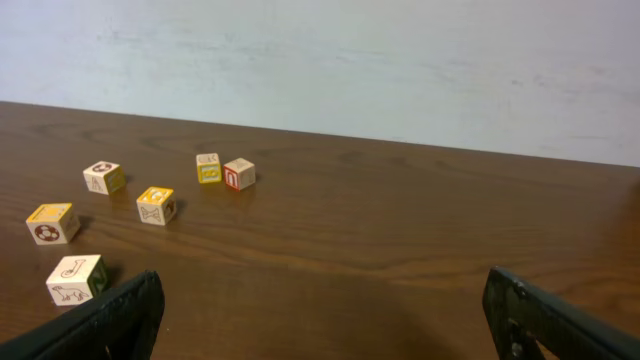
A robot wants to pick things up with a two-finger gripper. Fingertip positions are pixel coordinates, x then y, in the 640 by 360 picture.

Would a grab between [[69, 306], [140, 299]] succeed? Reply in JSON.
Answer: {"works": false, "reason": "finger_hits_object"}

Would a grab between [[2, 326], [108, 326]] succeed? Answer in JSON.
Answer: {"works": false, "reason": "misses"}

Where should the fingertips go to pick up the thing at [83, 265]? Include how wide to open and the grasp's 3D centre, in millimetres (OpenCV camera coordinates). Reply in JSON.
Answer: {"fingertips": [[32, 291], [125, 290]], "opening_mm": 74, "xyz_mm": [-203, 96, 275]}

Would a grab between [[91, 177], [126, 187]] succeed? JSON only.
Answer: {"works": true}

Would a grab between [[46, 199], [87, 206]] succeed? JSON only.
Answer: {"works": false, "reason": "misses"}

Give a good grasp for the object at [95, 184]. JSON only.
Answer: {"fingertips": [[82, 177], [133, 189]]}

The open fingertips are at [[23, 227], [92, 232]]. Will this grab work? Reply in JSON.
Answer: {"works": true}

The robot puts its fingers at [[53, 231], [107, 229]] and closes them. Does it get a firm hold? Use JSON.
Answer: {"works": false, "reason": "finger_hits_object"}

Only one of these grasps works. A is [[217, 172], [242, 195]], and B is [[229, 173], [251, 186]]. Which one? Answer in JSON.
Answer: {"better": "B", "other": "blocked"}

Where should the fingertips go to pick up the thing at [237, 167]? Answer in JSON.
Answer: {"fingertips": [[223, 188], [258, 173]]}

